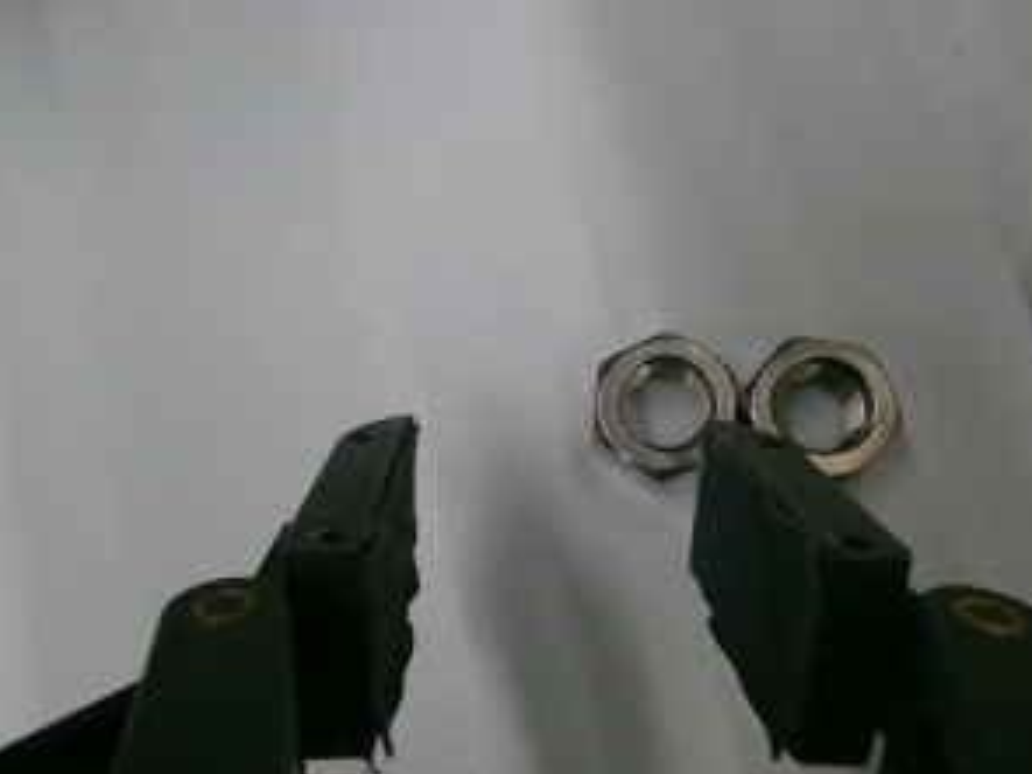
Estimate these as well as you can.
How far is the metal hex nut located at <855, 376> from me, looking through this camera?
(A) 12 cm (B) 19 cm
(A)
